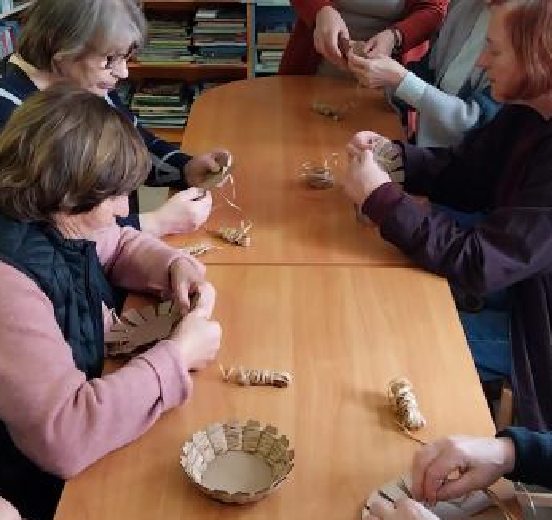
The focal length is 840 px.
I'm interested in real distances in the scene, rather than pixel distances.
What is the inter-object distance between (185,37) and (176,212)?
2.97 m

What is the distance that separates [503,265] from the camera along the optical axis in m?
1.61

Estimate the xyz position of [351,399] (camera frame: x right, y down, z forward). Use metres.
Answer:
(0.12, 0.22, 1.31)

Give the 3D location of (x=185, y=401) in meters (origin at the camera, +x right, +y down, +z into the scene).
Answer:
(-0.14, 0.22, 1.31)

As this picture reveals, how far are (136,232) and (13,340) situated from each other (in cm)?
58

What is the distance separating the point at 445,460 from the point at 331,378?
0.29m

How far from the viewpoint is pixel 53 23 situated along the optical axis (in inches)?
71.9

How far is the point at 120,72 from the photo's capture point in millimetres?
1940

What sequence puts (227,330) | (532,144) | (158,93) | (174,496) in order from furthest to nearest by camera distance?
(158,93) > (532,144) > (227,330) > (174,496)

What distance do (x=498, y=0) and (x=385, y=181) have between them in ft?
1.40

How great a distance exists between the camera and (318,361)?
1.41m

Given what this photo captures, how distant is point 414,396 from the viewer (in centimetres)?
130

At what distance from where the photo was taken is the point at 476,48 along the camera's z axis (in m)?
2.23

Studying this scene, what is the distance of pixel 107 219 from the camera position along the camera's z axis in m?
1.37

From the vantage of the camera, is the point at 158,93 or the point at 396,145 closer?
the point at 396,145

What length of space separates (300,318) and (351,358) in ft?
0.49

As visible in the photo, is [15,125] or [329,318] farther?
[329,318]

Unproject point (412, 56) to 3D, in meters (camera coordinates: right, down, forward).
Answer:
(0.45, -0.68, 2.80)

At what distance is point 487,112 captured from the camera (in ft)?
7.28

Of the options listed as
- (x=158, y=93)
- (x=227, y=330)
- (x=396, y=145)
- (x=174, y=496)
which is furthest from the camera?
(x=158, y=93)

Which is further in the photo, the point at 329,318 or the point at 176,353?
the point at 329,318

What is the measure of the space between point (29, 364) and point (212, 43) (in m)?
3.66

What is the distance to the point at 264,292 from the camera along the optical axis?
5.27 ft
